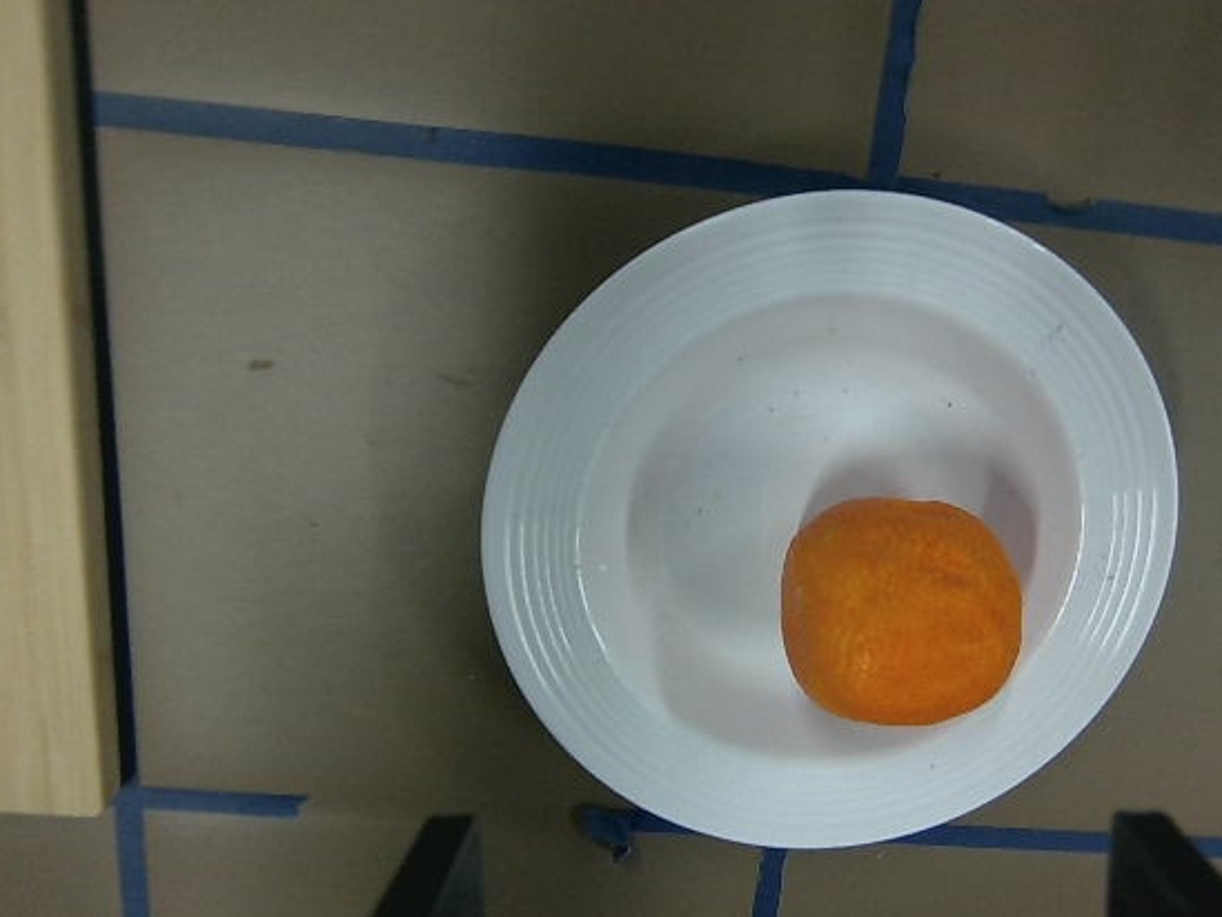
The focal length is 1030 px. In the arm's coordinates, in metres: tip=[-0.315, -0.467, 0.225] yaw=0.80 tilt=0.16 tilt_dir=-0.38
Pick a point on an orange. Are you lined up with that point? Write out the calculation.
Orange: at (900, 588)
Spot straight below the gripper: (702, 481)
Offset right in the picture ~ 0.060 m
Offset up in the picture ~ -0.024 m
Picture right, in the arm's axes = (cos(yaw), sin(yaw)) = (cos(0.80), sin(0.80)) = (0.697, 0.717)
Picture up, in the arm's axes = (-sin(yaw), cos(yaw)) = (-0.717, 0.697)
Move = offset right * picture right + offset up * picture up = 0.060 * (0.697, 0.717) + (-0.024) * (-0.717, 0.697) = (0.059, 0.026) m
Goal = tip + move = (-0.315, -0.467) + (0.059, 0.026) = (-0.256, -0.441) m
Length of the move = sqrt(0.059**2 + 0.026**2) = 0.064 m
Lined up (within 0.02 m)? 0.064 >= 0.02, so no
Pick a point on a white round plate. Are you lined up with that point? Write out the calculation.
White round plate: at (815, 350)
Spot straight below the gripper: (702, 481)
Offset right in the picture ~ 0.037 m
Offset up in the picture ~ 0.048 m
Picture right, in the arm's axes = (cos(yaw), sin(yaw)) = (cos(0.80), sin(0.80)) = (0.697, 0.717)
Picture up, in the arm's axes = (-sin(yaw), cos(yaw)) = (-0.717, 0.697)
Move = offset right * picture right + offset up * picture up = 0.037 * (0.697, 0.717) + 0.048 * (-0.717, 0.697) = (-0.009, 0.060) m
Goal = tip + move = (-0.315, -0.467) + (-0.009, 0.060) = (-0.324, -0.407) m
Length of the move = sqrt((-0.009)**2 + 0.060**2) = 0.061 m
Lined up (within 0.02 m)? 0.061 >= 0.02, so no
